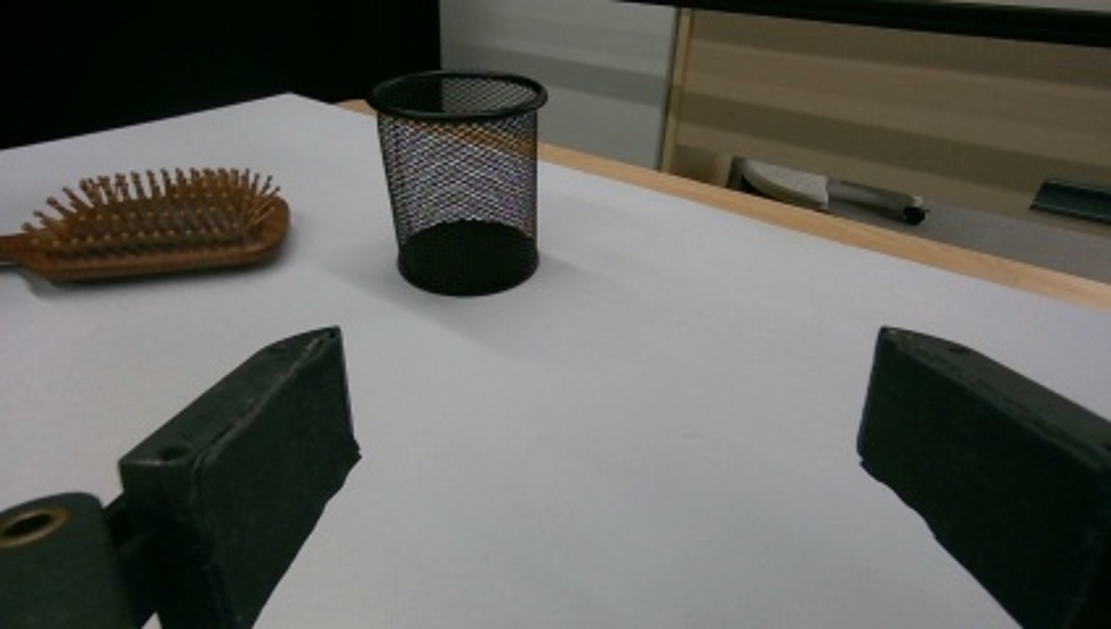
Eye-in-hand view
Grasp planning: width of the cup? 7.5 centimetres.
how big is the cup lengthwise 12.5 centimetres.
Which one is less deep in the scene, the hairbrush or the cup? The cup.
